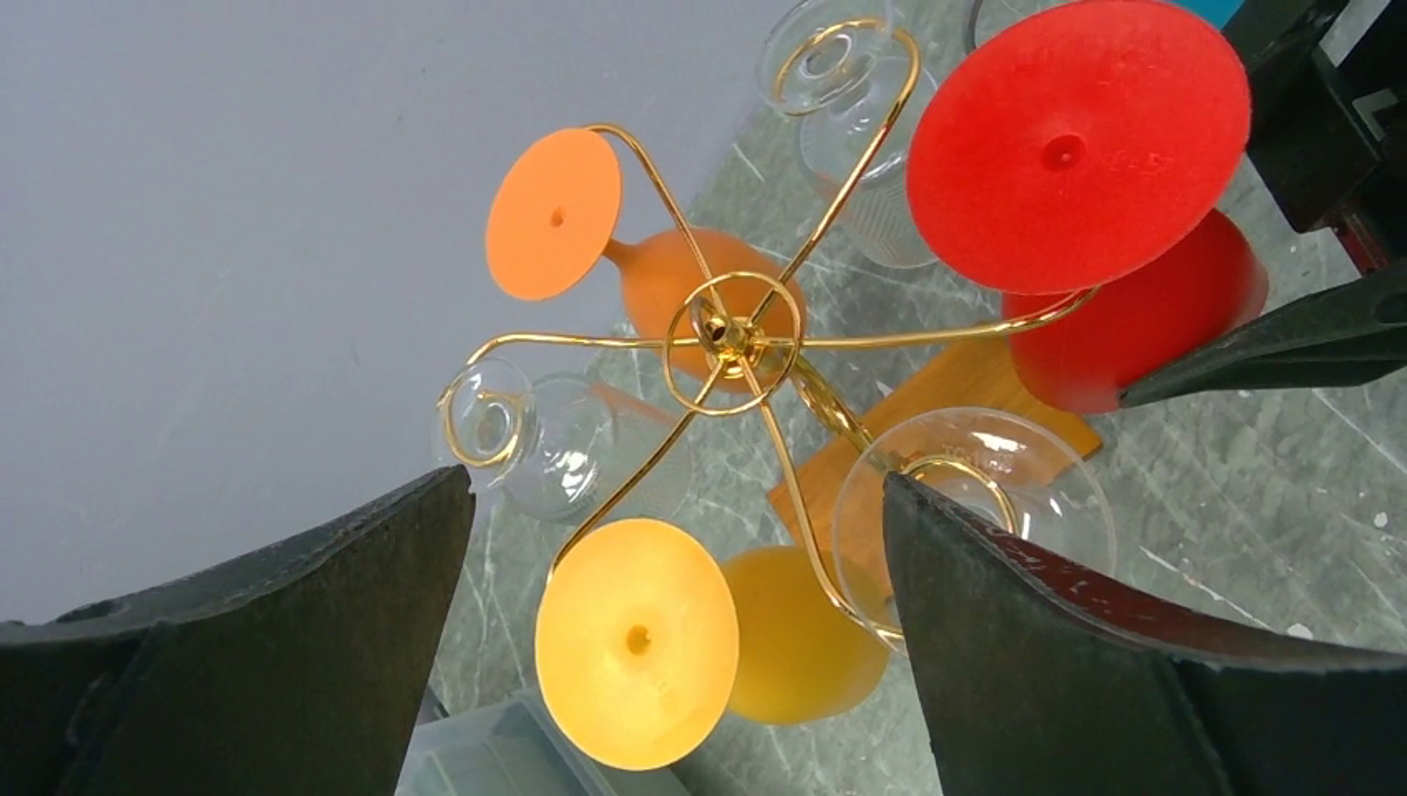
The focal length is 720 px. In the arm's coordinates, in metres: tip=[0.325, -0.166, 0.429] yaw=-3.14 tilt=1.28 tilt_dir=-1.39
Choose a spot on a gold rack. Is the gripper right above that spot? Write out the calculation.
Gold rack: at (749, 355)
Going straight down, the gripper lands at: (998, 608)
Gap right in the picture ≈ -0.030 m
Gap up in the picture ≈ 0.072 m
Picture right, in the arm's axes = (cos(yaw), sin(yaw)) = (cos(-3.14), sin(-3.14)) = (-1.000, -0.002)
Picture up, in the arm's axes = (-sin(yaw), cos(yaw)) = (0.002, -1.000)
Move = gap right × picture right + gap up × picture up = -0.030 × (-1.000, -0.002) + 0.072 × (0.002, -1.000) = (0.030, -0.072) m
New position = tip + move = (0.325, -0.166) + (0.030, -0.072) = (0.355, -0.238) m
Distance to move = √(0.030² + (-0.072)²) = 0.078 m
Lined up (within 0.02 m)? 0.078 ≥ 0.02, so no
